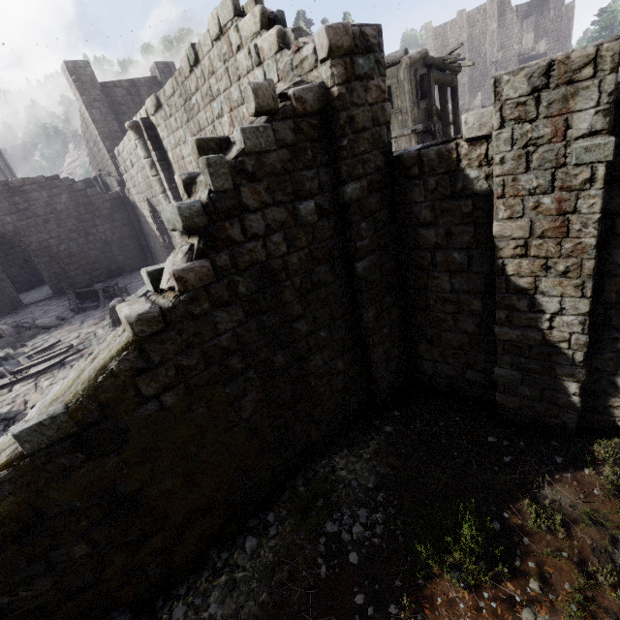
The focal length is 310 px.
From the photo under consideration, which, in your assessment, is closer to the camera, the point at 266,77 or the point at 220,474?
the point at 220,474

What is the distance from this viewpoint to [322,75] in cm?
498

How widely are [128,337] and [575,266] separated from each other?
6.64 meters

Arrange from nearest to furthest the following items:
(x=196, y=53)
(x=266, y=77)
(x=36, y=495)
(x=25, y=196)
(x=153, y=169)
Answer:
(x=36, y=495), (x=266, y=77), (x=196, y=53), (x=153, y=169), (x=25, y=196)

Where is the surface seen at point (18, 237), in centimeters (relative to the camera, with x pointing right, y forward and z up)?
(-1635, 1741, 405)

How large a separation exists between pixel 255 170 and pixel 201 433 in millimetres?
4223

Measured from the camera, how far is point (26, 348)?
37.9 ft

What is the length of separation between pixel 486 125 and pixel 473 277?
262 cm

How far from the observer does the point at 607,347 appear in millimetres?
5355

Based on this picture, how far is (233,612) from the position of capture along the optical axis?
463 centimetres

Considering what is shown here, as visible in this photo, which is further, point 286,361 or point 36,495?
point 286,361

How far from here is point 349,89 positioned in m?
5.04

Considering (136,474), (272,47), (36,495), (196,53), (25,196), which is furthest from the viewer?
(25,196)

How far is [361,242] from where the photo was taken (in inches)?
236

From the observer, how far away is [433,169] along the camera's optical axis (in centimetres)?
563

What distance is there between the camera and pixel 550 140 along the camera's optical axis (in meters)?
4.27

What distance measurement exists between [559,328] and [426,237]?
278cm

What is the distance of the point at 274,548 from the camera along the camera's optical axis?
532cm

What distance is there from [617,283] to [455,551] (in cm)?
484

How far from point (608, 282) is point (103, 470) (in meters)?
8.00

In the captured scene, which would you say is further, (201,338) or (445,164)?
(445,164)

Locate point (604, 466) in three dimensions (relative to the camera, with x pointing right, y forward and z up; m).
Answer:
(5.19, 5.45, -2.75)

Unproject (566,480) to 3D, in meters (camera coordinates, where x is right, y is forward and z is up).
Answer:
(4.44, 5.37, -2.96)
